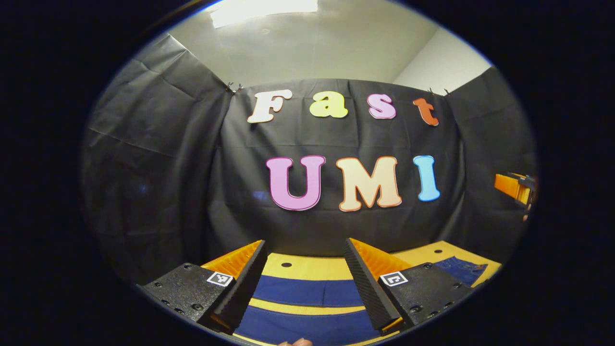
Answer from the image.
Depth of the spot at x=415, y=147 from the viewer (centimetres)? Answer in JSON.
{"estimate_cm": 72.5}
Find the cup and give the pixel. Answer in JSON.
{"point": null}
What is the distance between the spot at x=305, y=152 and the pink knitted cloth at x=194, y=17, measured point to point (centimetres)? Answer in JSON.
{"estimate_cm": null}
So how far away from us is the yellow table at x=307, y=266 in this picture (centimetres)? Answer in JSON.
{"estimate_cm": 65.9}
